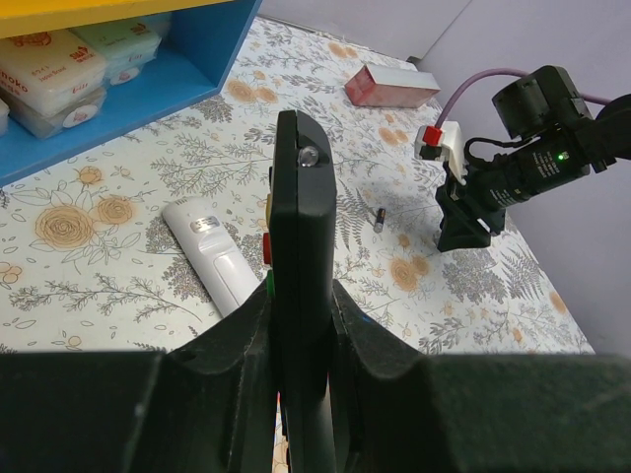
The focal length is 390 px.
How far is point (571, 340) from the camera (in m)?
0.626
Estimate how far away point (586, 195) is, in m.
0.678
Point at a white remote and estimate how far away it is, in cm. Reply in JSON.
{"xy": [222, 268], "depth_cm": 33.1}
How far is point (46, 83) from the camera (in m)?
0.278
